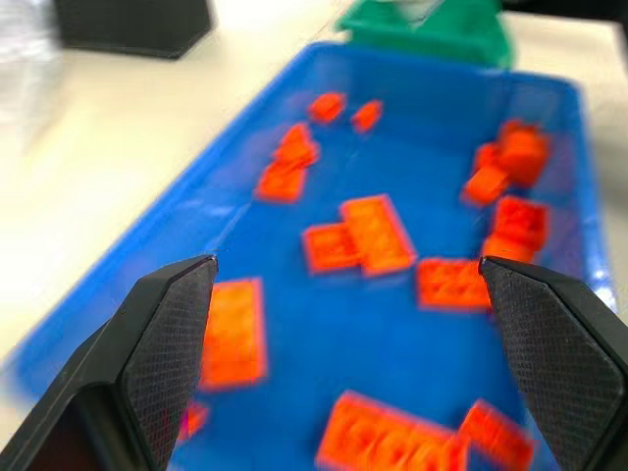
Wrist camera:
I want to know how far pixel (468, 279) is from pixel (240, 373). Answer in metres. 0.143 m
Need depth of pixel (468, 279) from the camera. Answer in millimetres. 234 mm
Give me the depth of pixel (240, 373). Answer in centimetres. 19.7 cm
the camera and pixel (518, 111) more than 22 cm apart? yep
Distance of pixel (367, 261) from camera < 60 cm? yep
